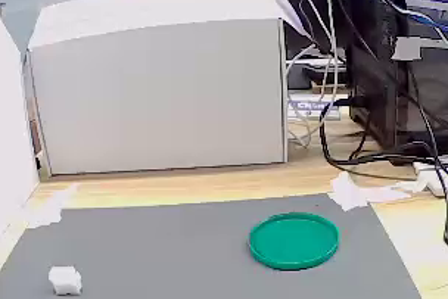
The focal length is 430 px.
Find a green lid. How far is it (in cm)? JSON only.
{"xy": [292, 240], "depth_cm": 38.3}
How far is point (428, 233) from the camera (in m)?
0.364
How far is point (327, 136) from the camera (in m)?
0.632
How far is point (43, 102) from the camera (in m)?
0.527
